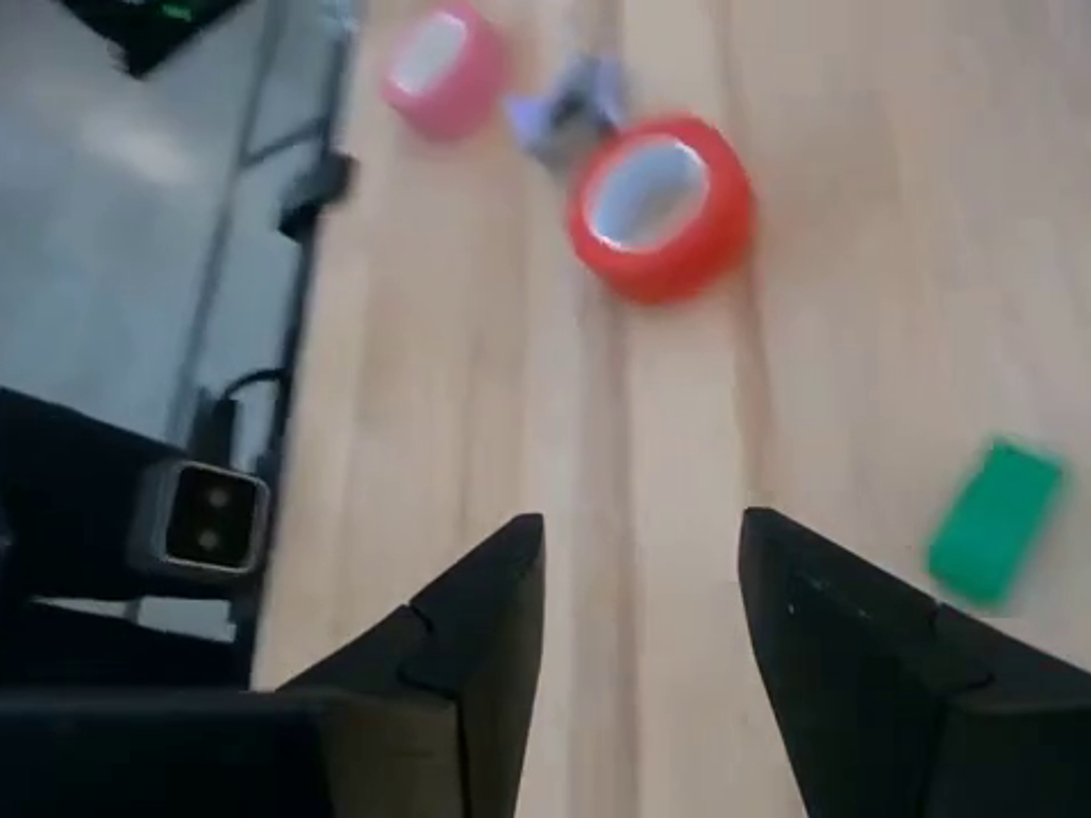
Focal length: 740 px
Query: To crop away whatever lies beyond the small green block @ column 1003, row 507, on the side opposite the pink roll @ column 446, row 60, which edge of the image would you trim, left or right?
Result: right
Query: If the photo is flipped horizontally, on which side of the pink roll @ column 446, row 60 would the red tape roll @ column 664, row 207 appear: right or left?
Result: left
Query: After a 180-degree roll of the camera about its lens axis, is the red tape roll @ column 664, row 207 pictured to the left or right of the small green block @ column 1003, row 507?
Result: right
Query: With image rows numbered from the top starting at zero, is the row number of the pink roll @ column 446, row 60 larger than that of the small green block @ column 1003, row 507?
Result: no
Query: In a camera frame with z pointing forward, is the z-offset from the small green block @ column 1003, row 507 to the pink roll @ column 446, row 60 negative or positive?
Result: positive
